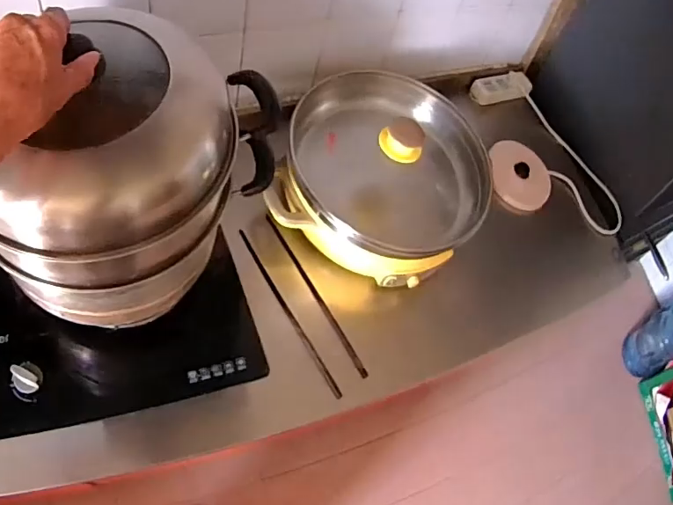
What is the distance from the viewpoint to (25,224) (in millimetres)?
439

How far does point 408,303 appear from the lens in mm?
938

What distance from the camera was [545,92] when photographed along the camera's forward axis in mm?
1236

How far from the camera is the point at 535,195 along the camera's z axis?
1062mm

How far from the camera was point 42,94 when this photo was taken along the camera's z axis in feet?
1.05

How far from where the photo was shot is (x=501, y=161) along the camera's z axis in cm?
108.5

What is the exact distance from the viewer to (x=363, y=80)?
85.3 cm
